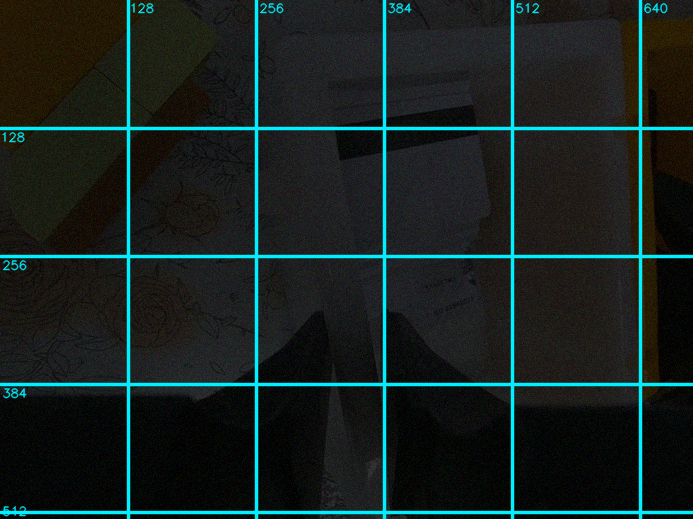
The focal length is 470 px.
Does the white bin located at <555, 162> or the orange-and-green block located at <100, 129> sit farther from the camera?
the white bin
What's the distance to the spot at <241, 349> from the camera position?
0.19 meters
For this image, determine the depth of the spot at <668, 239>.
0.19 meters
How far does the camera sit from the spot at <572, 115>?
0.17 meters
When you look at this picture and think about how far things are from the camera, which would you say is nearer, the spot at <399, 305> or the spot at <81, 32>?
the spot at <81, 32>
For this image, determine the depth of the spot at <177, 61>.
0.14 meters
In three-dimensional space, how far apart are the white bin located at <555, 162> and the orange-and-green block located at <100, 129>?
0.16 meters
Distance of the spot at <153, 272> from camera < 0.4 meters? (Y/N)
Y
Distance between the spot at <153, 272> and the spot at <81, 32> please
0.08 meters
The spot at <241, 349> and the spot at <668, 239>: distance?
0.18 meters
